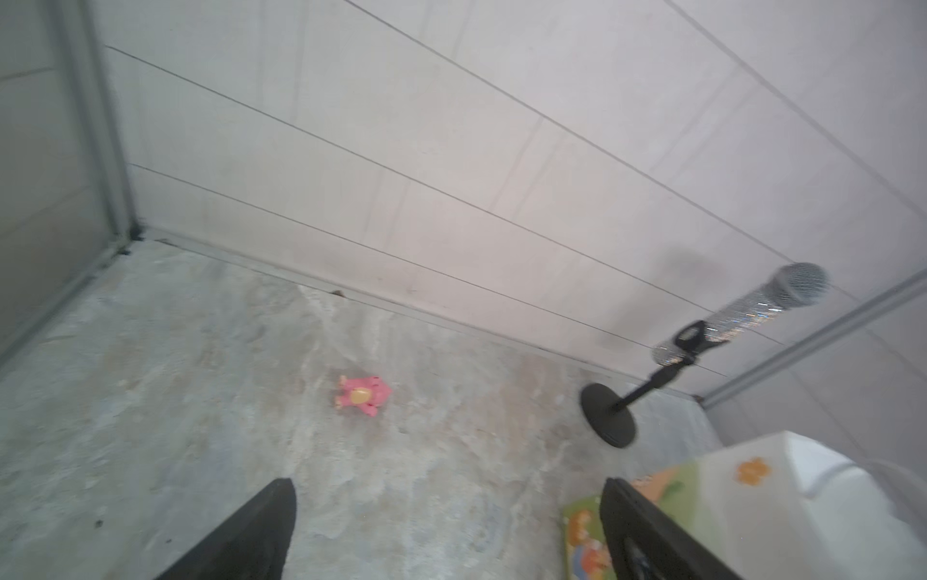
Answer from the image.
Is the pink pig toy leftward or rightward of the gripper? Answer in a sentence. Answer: For alignment with the pink pig toy, the direction of travel is left.
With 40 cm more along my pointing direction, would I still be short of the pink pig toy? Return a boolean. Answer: false
